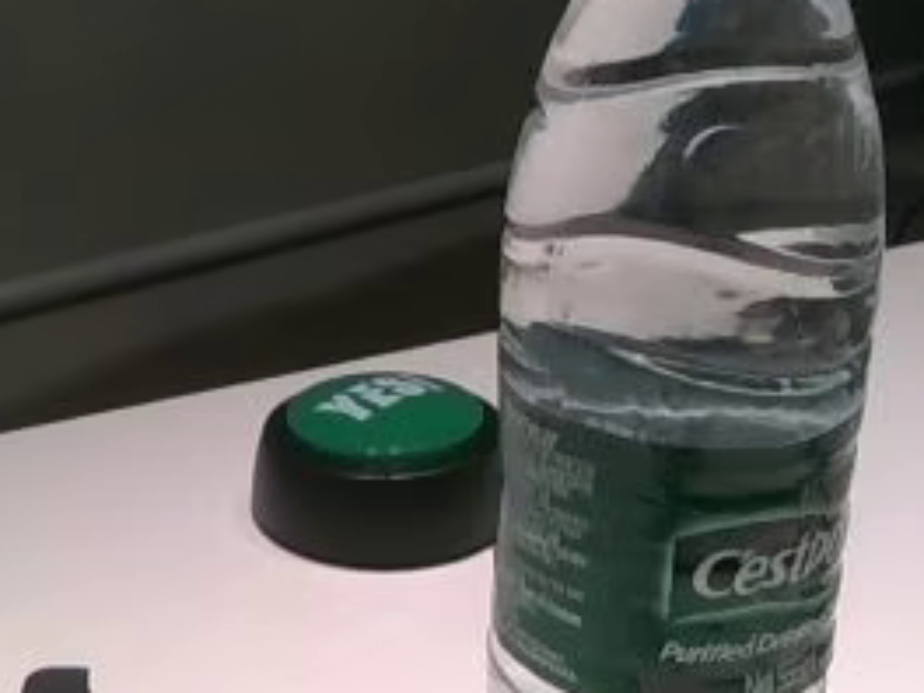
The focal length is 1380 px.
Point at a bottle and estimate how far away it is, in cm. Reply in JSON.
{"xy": [687, 344], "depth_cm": 21.6}
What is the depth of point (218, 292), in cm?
111.2
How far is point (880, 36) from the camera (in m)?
1.384
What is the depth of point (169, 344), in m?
1.101
